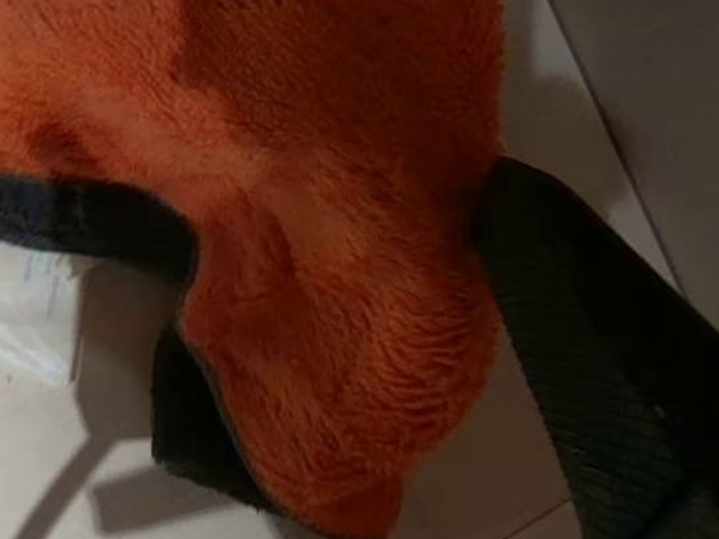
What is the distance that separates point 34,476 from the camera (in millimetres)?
195

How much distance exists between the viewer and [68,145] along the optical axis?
0.434ft

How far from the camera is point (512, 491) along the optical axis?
242 millimetres

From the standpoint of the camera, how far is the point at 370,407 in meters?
0.13

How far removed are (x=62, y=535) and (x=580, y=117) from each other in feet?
0.53

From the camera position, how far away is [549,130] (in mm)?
221

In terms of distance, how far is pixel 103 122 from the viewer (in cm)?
12.4

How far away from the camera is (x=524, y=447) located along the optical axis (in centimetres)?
24.0

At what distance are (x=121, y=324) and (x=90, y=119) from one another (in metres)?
0.08

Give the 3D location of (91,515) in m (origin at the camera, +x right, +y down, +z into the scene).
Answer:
(-0.064, 0.060, 0.202)

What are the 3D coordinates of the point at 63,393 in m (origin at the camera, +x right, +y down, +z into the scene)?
(-0.069, 0.029, 0.193)

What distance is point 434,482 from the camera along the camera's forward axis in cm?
23.4

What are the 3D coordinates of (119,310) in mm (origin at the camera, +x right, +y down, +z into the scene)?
(-55, 10, 194)

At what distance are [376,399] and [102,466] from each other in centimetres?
10.1

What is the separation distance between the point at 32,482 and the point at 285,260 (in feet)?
0.35

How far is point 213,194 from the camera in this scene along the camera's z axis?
0.13 meters
